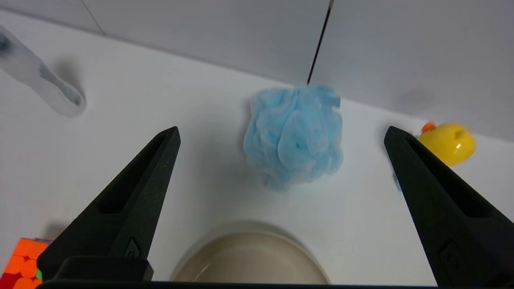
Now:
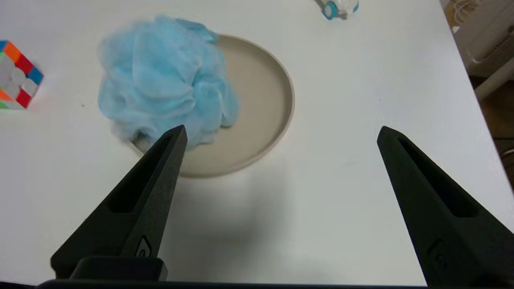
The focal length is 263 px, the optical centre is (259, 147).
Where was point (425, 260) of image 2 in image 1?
on the gripper
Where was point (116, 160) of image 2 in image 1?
out of view
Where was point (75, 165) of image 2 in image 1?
out of view
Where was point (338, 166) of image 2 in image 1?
out of view
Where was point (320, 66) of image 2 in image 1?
[377, 265]
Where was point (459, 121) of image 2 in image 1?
out of view
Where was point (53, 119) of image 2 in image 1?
out of view
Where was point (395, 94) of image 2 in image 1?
out of view
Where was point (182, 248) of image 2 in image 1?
out of view
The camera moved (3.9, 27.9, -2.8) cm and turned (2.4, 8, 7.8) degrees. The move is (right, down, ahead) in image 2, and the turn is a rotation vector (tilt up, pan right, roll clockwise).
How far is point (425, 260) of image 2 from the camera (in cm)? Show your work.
Same point in image 1: it moves with the camera, so can't triangulate
Estimated depth ≈ 8.9 cm
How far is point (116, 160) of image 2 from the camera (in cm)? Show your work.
Same point in image 1: out of view, so can't triangulate
Estimated depth ≈ 29.4 cm
